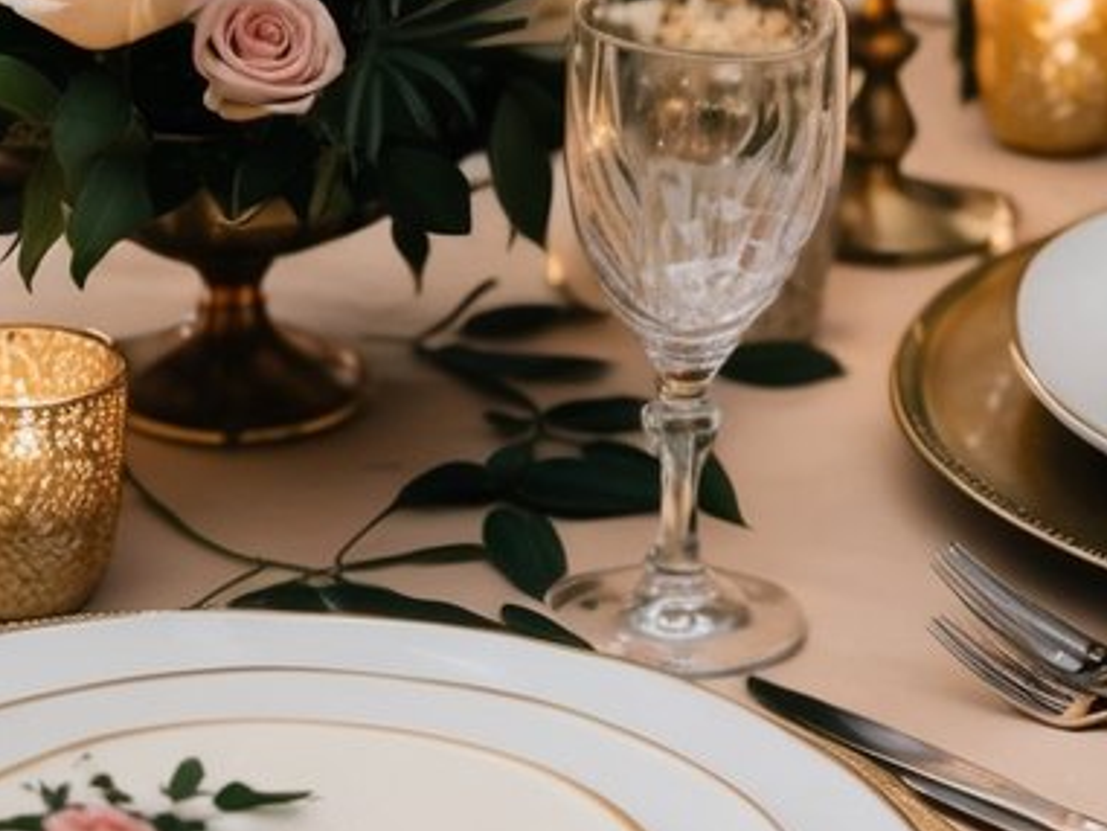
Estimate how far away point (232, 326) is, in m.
1.30
